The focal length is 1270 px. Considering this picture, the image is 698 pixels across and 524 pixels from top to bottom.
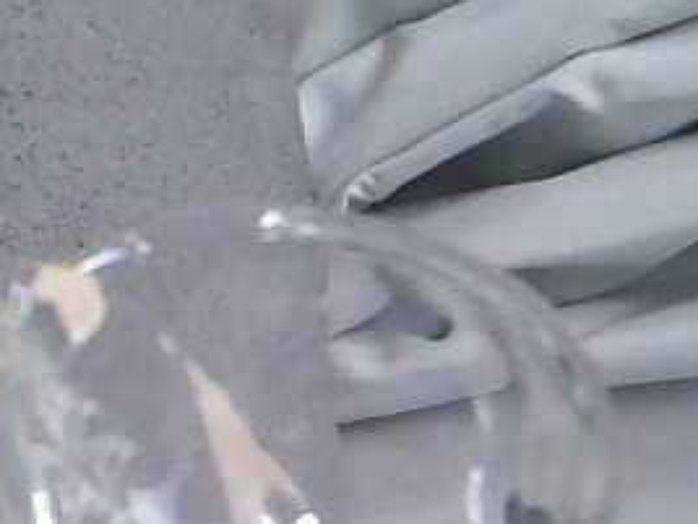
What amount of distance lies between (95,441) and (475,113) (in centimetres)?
46.4

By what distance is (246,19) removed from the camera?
576 mm

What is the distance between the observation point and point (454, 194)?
23.55 inches

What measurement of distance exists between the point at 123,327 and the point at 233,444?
0.02 meters

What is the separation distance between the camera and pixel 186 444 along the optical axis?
125 millimetres

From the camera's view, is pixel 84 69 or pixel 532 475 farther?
pixel 84 69

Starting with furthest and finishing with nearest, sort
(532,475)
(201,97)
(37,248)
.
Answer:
(201,97) → (37,248) → (532,475)

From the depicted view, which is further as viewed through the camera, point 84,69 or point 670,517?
point 670,517

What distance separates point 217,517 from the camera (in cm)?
13.2

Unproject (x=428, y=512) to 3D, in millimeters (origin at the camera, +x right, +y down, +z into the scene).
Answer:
(8, 24, 124)

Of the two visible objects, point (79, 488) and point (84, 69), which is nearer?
point (79, 488)

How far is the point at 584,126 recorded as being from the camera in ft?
1.81

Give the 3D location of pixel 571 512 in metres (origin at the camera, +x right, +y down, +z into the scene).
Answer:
(0.018, 0.020, 0.104)

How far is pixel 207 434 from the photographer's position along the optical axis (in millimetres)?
127

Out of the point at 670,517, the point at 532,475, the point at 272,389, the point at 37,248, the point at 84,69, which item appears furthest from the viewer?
the point at 670,517

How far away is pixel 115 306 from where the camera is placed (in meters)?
0.12

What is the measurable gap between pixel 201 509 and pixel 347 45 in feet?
1.68

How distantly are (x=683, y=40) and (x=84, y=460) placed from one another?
0.46 meters

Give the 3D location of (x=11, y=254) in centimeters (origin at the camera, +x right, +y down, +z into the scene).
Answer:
(-10.2, -0.2, 38.2)

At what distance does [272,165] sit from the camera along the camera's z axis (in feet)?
1.89

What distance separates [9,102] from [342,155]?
240mm

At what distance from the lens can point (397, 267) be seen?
11.0cm

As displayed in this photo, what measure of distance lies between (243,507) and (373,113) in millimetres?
483
